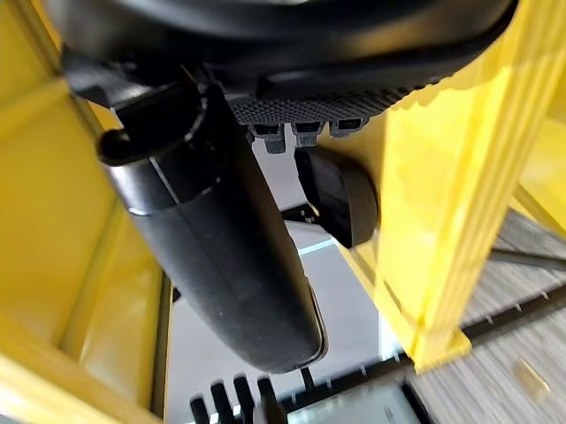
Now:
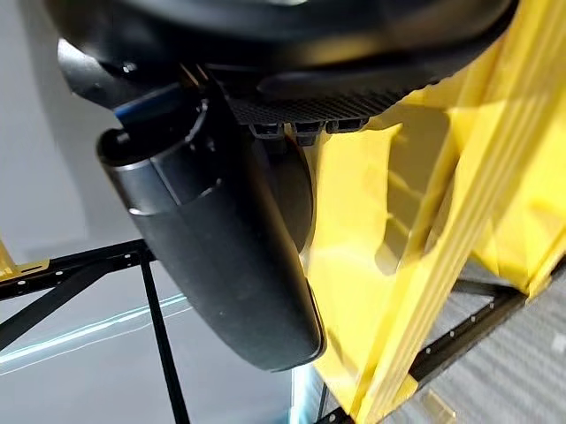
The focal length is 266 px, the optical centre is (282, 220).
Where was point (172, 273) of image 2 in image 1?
on the gripper
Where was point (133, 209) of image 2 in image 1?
on the gripper
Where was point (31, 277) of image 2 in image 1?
hidden
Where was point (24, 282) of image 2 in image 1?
hidden
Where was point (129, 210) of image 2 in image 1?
on the gripper
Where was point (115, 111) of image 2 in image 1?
on the gripper
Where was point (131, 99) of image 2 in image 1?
on the gripper
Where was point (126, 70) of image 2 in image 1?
on the gripper
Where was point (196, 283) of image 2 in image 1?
on the gripper
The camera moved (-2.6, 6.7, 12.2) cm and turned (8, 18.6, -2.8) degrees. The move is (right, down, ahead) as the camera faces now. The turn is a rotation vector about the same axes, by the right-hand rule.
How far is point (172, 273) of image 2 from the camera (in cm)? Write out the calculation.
Same point in image 1: it moves with the camera, so can't triangulate
Depth ≈ 6.1 cm
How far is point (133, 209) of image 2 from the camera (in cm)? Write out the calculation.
Same point in image 1: it moves with the camera, so can't triangulate
Depth ≈ 5.1 cm
